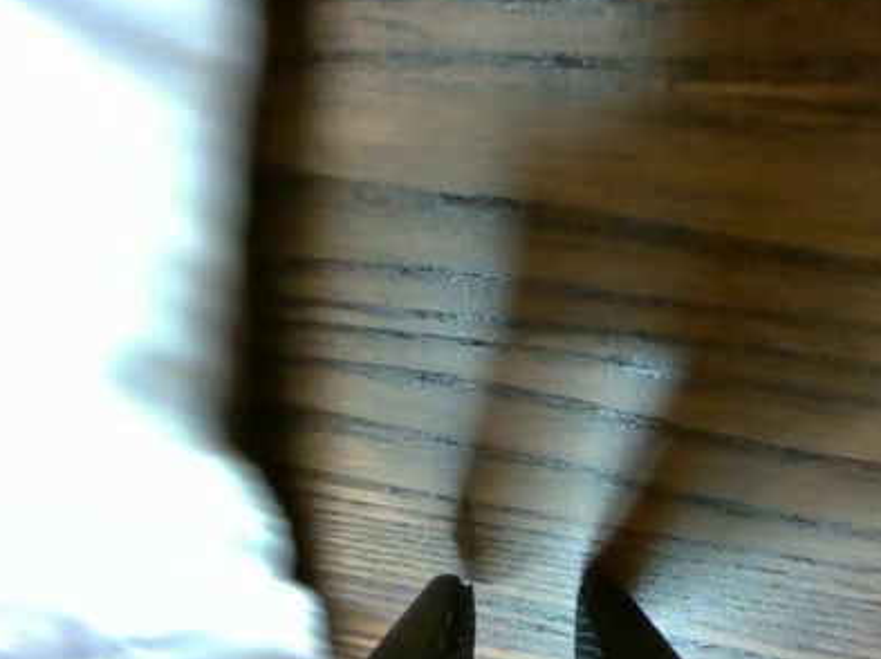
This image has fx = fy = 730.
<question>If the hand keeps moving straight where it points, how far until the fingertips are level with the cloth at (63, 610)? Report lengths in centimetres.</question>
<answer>roughly 2.4 centimeters</answer>
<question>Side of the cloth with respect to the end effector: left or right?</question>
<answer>left</answer>
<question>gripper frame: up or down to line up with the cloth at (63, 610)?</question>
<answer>down</answer>
